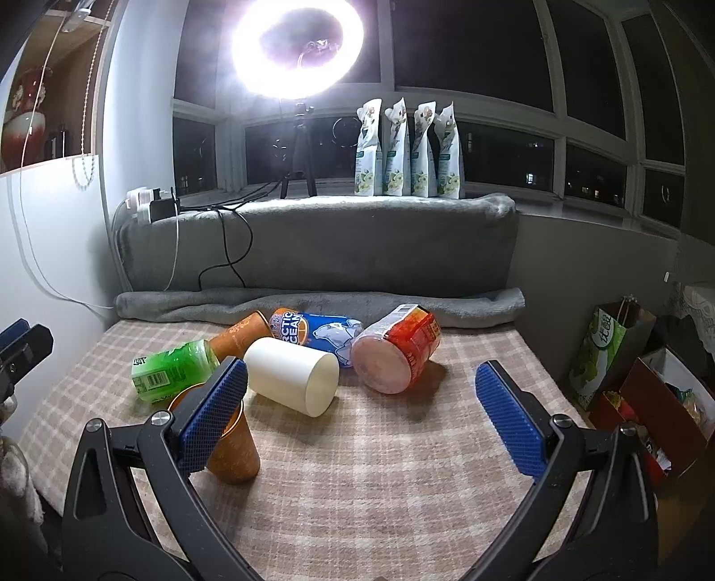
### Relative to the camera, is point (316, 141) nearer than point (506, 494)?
no

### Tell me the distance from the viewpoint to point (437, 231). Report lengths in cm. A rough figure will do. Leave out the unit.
43

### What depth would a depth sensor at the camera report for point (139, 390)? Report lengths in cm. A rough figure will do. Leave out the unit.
24

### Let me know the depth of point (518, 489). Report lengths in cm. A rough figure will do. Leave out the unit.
17

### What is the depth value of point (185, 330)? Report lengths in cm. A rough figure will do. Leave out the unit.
43

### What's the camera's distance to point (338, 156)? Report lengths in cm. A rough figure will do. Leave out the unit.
111

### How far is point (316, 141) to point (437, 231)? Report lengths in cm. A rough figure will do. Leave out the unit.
90

